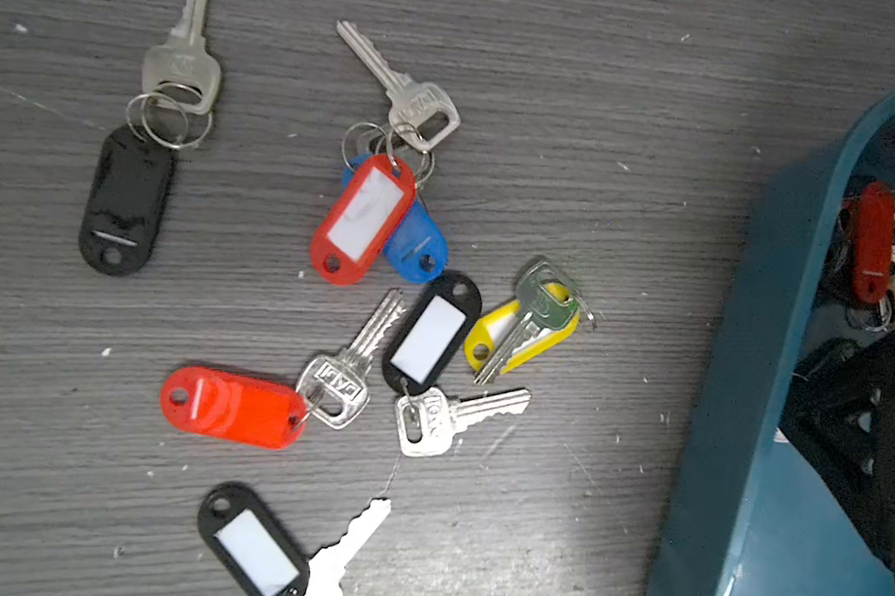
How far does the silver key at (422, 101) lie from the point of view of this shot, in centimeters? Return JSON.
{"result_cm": 21}
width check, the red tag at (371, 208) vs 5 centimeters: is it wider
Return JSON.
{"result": false}
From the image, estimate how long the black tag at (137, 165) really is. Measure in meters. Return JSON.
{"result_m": 0.05}
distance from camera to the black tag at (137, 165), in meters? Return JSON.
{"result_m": 0.19}
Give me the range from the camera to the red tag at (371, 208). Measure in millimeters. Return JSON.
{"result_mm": 205}
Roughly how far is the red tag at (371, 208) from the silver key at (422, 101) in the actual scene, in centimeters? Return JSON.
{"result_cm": 4}
